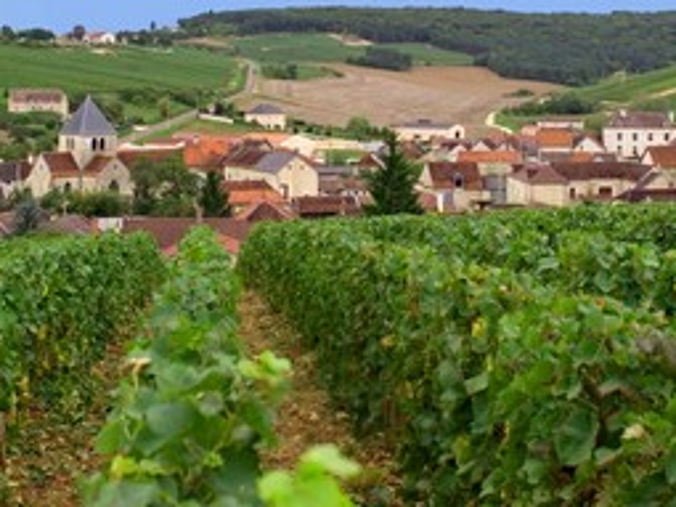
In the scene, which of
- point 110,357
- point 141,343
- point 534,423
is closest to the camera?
point 534,423

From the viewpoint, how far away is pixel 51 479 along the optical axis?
11180 millimetres

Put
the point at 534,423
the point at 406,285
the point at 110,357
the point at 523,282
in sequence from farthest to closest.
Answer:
1. the point at 110,357
2. the point at 406,285
3. the point at 523,282
4. the point at 534,423

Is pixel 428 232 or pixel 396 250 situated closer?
pixel 396 250

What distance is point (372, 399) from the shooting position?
12.1m

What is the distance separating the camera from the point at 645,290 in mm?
11048

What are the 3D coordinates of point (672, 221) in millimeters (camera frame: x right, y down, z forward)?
(6221, -604, 23393)

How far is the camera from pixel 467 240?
1799 cm

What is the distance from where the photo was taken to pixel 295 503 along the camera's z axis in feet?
8.14

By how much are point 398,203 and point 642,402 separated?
57986 mm

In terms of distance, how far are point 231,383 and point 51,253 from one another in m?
12.7

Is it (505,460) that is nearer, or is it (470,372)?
(505,460)

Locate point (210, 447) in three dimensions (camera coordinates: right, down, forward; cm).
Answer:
(-41, 62, 397)

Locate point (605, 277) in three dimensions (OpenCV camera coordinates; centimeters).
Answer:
(239, 21, 1122)

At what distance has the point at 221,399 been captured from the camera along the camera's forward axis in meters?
4.01

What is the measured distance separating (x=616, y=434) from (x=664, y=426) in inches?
39.3

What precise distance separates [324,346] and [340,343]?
192 cm

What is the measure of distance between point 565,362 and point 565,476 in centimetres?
65

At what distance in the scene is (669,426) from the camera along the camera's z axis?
5.00 meters

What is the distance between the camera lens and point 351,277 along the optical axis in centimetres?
1441

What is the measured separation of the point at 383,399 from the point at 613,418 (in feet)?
19.0

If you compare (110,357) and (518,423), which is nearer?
(518,423)

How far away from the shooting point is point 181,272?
44.4 ft
